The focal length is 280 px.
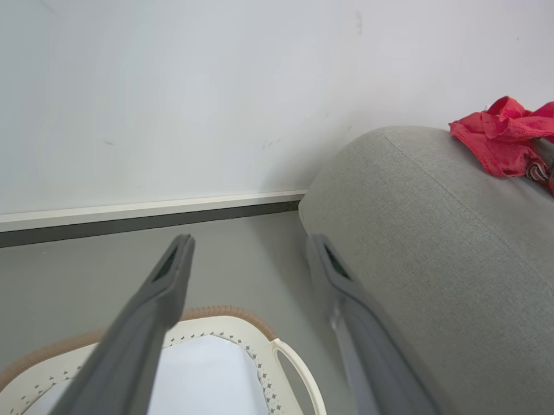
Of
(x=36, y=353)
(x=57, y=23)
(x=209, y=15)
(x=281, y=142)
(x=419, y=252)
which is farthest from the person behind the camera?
(x=281, y=142)

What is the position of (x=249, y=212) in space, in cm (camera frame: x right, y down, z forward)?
(-6.9, 1.4, 68.6)

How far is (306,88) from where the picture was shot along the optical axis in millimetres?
511

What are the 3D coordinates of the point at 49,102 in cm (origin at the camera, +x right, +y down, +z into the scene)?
(-27.0, -12.7, 30.7)

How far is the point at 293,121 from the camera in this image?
1.811 feet

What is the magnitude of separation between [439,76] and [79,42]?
72.4 cm

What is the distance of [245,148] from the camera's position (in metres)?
0.536

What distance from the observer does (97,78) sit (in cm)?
32.0

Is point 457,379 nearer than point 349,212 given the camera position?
Yes

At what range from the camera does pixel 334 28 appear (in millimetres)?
453

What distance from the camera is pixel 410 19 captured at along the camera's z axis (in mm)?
520

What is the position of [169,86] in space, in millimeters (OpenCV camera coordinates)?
(-146, -166, 376)

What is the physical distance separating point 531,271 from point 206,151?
0.476m

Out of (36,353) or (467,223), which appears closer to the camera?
(36,353)

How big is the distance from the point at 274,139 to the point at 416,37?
325mm

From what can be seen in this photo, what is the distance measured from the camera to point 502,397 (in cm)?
34.0

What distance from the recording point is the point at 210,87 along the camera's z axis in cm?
41.0

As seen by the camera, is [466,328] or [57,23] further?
[466,328]

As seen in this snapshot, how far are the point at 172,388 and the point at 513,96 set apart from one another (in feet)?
4.115

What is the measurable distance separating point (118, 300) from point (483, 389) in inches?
20.34

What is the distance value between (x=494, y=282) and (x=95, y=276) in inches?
22.16

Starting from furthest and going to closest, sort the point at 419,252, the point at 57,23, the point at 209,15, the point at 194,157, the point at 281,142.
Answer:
1. the point at 281,142
2. the point at 194,157
3. the point at 419,252
4. the point at 209,15
5. the point at 57,23

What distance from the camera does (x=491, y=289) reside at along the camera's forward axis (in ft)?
1.171
